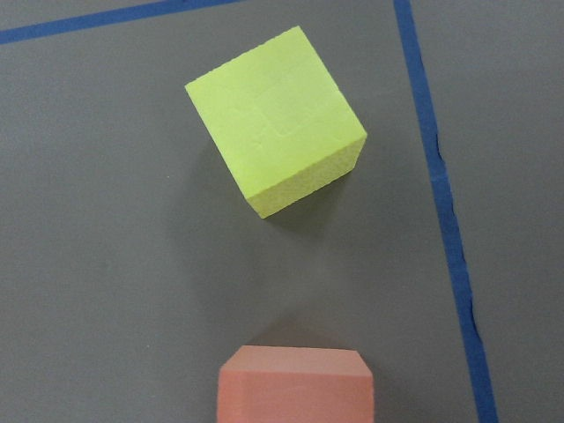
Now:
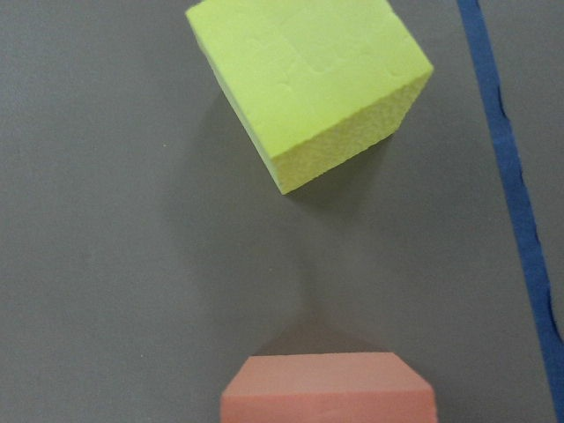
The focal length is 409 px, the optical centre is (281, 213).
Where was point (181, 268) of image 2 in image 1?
[180, 276]
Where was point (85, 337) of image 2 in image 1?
[103, 331]
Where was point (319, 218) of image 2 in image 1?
[291, 237]
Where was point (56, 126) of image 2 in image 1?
[80, 159]
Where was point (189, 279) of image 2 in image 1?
[186, 285]
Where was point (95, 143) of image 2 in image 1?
[112, 173]
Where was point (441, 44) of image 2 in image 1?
[392, 98]
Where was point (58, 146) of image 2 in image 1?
[82, 176]
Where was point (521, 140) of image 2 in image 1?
[453, 178]
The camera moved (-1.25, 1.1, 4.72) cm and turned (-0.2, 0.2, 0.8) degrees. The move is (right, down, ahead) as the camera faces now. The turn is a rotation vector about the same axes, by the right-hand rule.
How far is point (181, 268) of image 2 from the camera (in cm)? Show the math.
In image 1: (180, 276)
Lens distortion: small
Without the rotation = (180, 276) rotated by (0.2, -0.2, -0.8) degrees = (179, 276)
Shift in y = 276 - 268 = 8 px, too small to triangulate
Depth by eye ≈ 19.1 cm
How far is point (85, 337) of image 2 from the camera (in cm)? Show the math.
In image 1: (103, 331)
Lens distortion: small
Without the rotation = (103, 331) rotated by (0.2, -0.2, -0.8) degrees = (103, 332)
Shift in x = 103 - 85 = 18 px
Pixels from centre = 103 - 281 = -178 px
Depth = (focal length · move right - pixels from centre · move ahead) / shift = (409 · (-1.25) - (-178) · 4.72) / 18 = (-511.25 - (-840.16)) / 18 = 328.91 / 18 = 18.3 cm
